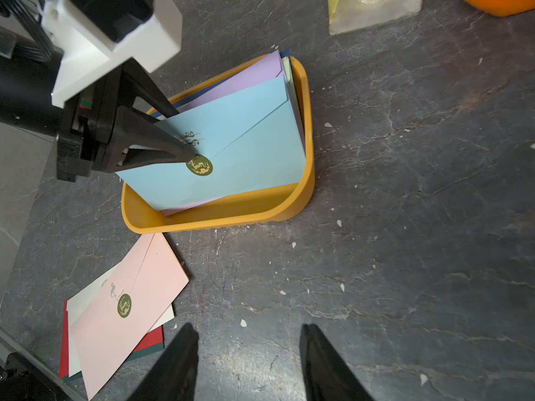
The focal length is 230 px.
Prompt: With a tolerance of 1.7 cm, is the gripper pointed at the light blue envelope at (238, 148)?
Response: No.

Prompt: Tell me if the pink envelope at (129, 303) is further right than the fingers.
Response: No.

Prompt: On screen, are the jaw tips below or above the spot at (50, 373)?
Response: Above.

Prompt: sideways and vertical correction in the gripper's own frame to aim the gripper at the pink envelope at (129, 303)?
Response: Left: 17.9 cm, down: 18.0 cm.

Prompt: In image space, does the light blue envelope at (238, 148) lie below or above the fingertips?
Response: Above.

